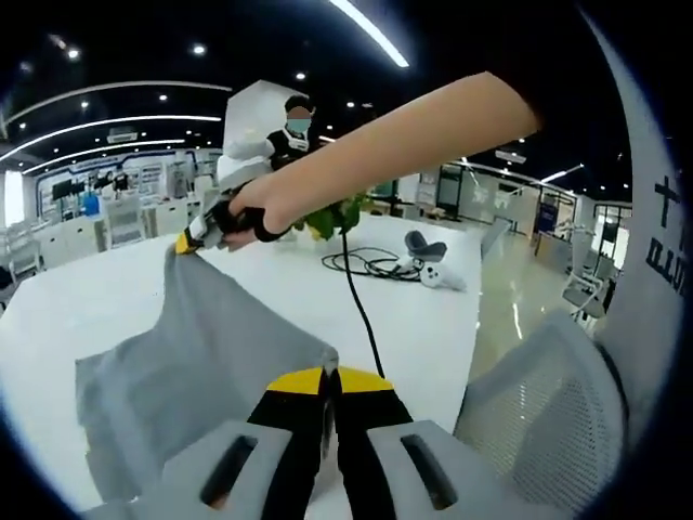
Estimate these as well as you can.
<question>Would the green plant seen at (331, 219) be more than 100 cm from the camera in this shot? Write 1 for yes and 0 for no.</question>
<answer>0</answer>
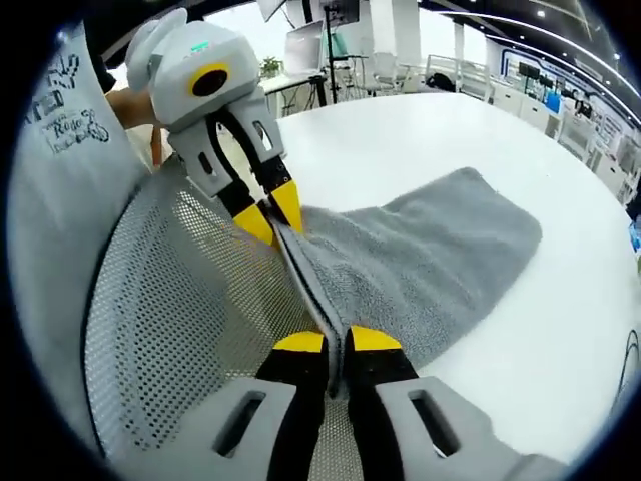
<question>Would the spot at pixel (477, 337) be more than 30 cm from the camera in this shot? Write 1 for yes and 0 for no.</question>
<answer>0</answer>
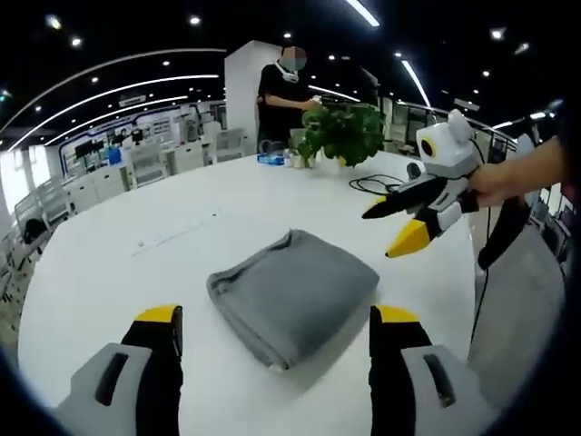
<question>Would the person seen at (283, 90) be more than 57 cm from the camera in this shot? Write 1 for yes and 0 for no.</question>
<answer>1</answer>
